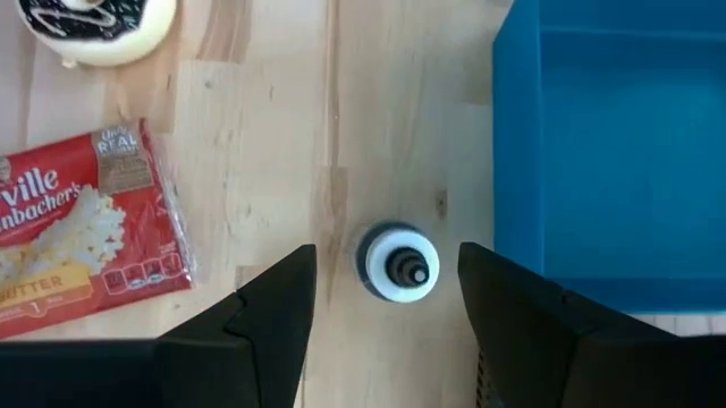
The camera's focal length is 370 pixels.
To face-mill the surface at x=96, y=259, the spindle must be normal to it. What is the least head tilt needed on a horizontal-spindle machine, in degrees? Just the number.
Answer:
82
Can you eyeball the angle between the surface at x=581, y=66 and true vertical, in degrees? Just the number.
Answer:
89
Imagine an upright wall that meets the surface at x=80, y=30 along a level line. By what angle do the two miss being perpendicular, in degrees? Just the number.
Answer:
5
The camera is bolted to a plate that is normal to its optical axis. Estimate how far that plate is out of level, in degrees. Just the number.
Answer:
5
